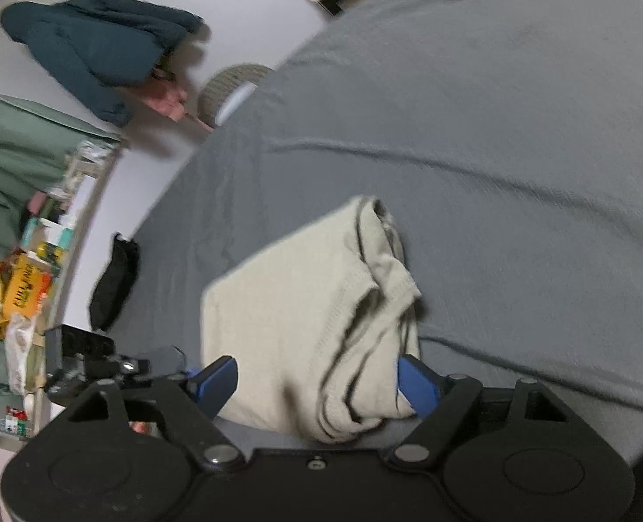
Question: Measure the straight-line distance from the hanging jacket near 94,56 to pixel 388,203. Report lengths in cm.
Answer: 128.6

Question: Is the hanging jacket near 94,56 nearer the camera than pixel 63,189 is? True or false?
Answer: true

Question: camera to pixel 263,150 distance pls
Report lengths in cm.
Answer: 37.1

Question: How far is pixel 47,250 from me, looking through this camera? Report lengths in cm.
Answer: 77.0

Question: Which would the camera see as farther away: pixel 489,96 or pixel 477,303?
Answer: pixel 489,96

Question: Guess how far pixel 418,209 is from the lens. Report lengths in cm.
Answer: 19.7

